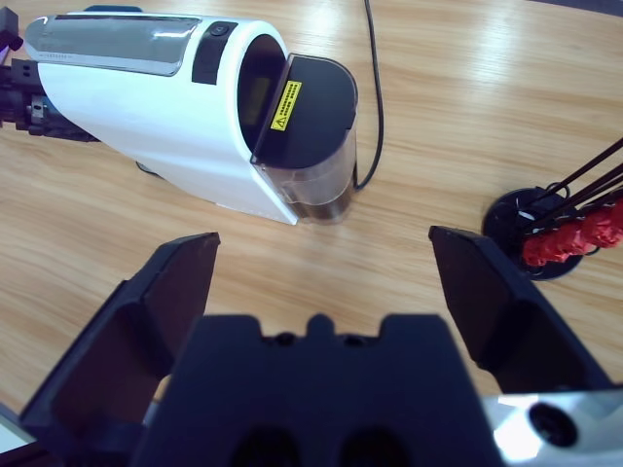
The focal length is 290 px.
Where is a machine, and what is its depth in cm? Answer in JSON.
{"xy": [146, 89], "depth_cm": 20.5}
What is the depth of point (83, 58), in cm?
21.4
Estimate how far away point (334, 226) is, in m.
0.382
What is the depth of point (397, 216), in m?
0.371
